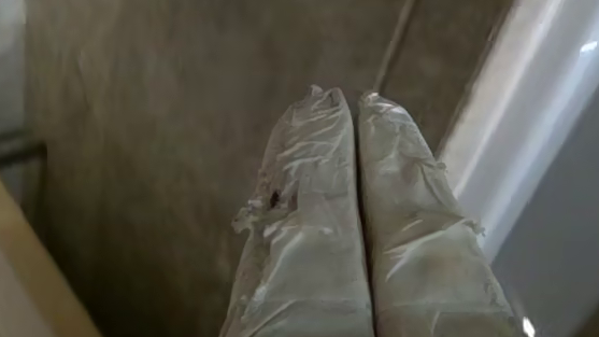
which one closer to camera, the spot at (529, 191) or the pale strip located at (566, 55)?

pale strip located at (566, 55)

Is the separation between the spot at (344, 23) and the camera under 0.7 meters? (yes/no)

Yes

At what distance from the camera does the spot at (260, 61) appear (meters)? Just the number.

0.533

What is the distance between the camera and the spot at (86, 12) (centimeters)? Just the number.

72.7

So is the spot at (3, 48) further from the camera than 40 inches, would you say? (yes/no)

No

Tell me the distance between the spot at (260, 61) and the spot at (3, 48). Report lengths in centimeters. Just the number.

47.9

